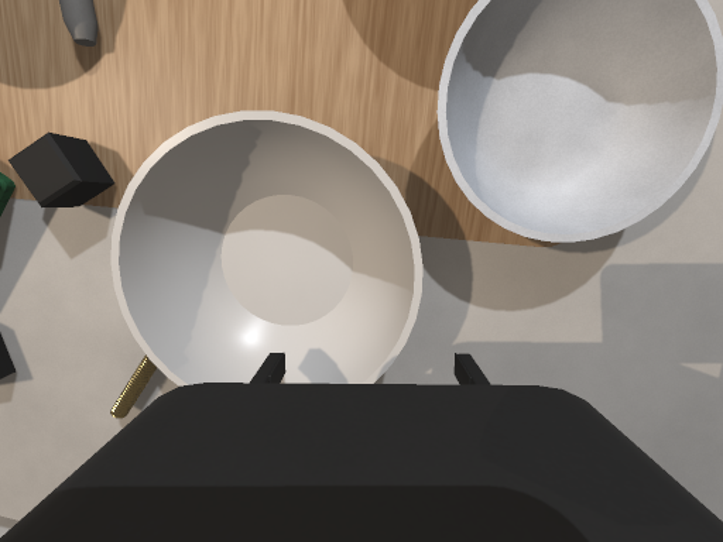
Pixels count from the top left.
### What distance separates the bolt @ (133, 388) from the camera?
16.9 centimetres

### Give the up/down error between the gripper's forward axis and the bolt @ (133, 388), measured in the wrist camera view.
down by 2.3 centimetres

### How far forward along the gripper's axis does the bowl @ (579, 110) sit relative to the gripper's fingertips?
2.1 centimetres

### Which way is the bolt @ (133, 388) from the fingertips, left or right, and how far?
left by 11.4 centimetres

